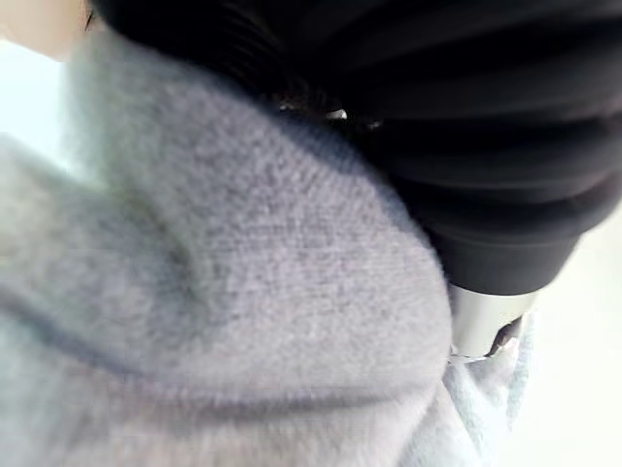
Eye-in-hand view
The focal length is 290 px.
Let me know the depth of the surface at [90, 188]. Estimated at 64 mm.
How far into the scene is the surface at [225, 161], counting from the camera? I'd estimate 58 mm.
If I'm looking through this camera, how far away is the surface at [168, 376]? 71 mm.
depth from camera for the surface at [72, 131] Its depth is about 67 mm.
